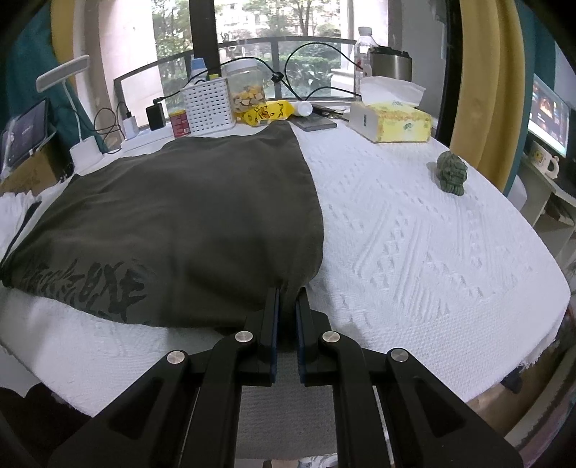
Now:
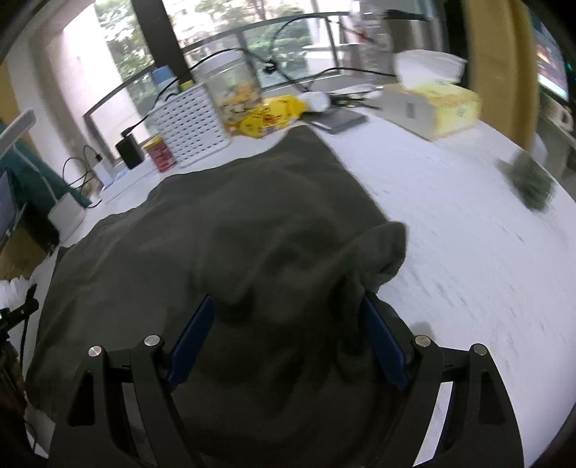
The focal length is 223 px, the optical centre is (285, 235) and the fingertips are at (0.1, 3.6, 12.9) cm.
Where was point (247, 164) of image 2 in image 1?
[238, 137]
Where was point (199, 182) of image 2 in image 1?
[201, 143]
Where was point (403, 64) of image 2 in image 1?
[367, 86]
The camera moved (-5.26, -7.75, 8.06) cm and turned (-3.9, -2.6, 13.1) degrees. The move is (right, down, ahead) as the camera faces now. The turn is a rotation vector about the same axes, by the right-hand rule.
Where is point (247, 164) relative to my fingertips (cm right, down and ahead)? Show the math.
Match in image 1: (238, 137)
Lens distortion: too large to triangulate
Depth by eye ~ 23.2 cm
Right of the camera ~ -4.1 cm
Down from the camera ~ -7.7 cm
Offset = (right, down, depth) - fingertips = (-4.1, -7.7, 23.2) - (0.1, 3.6, 12.9) = (-4.2, -11.3, 10.3) cm
Between the fingers? no
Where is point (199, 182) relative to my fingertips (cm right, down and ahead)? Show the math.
Match in image 1: (201, 143)
Lens distortion: too large to triangulate
Depth by eye ~ 23.7 cm
Right of the camera ~ -9.8 cm
Down from the camera ~ -6.0 cm
Offset = (right, down, depth) - fingertips = (-9.8, -6.0, 23.7) - (0.1, 3.6, 12.9) = (-9.9, -9.6, 10.8) cm
Between the fingers? no
